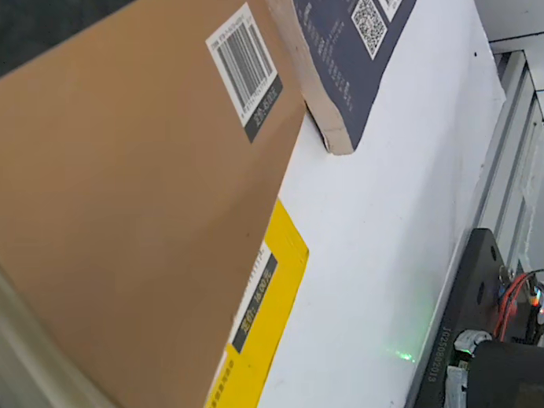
Estimate how far from the lens the surface at [158, 195] is. No need to be exact. Tell me briefly.
The scene depth at the surface at [158, 195] is 12 centimetres.
What depth would a depth sensor at the camera report for the surface at [137, 248]? No need to be exact. Answer in a sentence.
Seen from the camera, the surface at [137, 248] lies at a depth of 11 centimetres.
I want to know how far the surface at [512, 255] is from the camera. No need to be exact. Answer in a sentence.
The z-distance from the camera to the surface at [512, 255] is 42 centimetres.
Please identify which of the surface at [435, 122] and the surface at [244, 247] is nearest the camera. Answer in a sentence.
Looking at the surface at [435, 122] and the surface at [244, 247], what sits nearer the lens is the surface at [244, 247].
farther from camera: the surface at [371, 318] or the surface at [460, 325]? Answer in a sentence.
Looking at the surface at [371, 318] and the surface at [460, 325], the one further back is the surface at [460, 325].
Give an estimate of the distance between the surface at [244, 247] and the surface at [460, 325]. No need to be exact. Answer in a sentence.
Between the surface at [244, 247] and the surface at [460, 325], the distance is 22 centimetres.
Length of the straight line joining the surface at [371, 318] and the surface at [435, 122]? No need to be exact. Answer in a sentence.
A string stretched from the surface at [371, 318] to the surface at [435, 122] would measure 13 centimetres.
